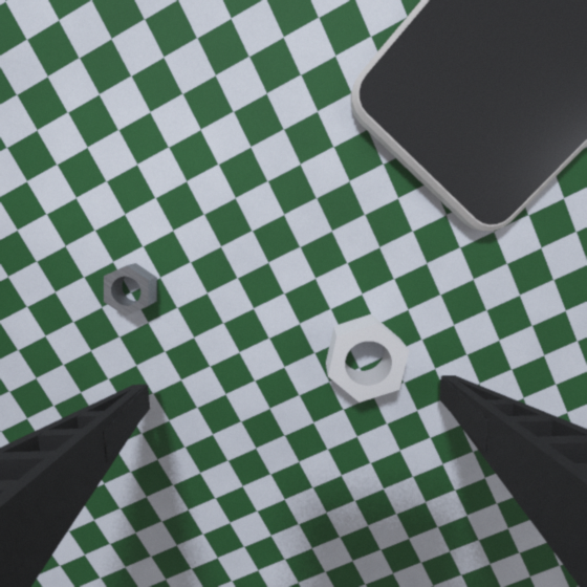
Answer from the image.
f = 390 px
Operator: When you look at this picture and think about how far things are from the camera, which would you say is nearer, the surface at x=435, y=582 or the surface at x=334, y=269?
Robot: The surface at x=334, y=269.
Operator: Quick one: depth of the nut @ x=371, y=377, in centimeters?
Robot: About 14 cm.
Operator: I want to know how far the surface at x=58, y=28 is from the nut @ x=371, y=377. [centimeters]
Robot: About 16 cm.
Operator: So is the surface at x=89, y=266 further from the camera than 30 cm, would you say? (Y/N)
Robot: N.
